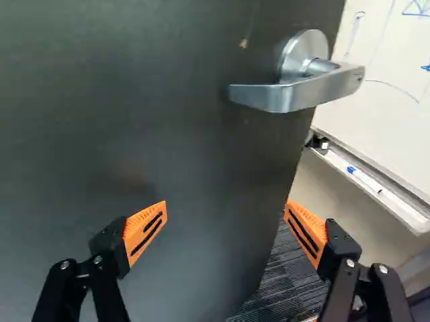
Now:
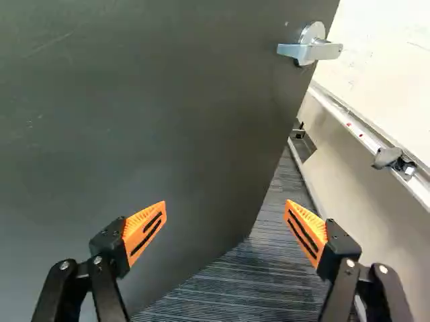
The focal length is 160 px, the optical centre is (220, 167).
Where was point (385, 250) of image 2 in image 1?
[335, 217]
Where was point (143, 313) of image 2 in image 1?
out of view
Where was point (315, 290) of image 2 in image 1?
[292, 275]
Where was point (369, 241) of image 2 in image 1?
[321, 213]
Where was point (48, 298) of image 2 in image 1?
on the gripper
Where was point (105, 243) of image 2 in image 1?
on the gripper
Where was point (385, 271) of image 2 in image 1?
on the gripper
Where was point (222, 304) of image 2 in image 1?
out of view
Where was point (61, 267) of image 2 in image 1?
on the gripper
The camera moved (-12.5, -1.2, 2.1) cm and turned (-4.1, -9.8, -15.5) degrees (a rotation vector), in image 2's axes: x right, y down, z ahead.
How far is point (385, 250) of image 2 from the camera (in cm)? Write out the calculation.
In image 1: (335, 217)
Lens distortion: too large to triangulate
Depth by eye ~ 71.5 cm
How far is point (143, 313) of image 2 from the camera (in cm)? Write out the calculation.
In image 1: out of view, so can't triangulate
Depth by eye ~ 71.1 cm
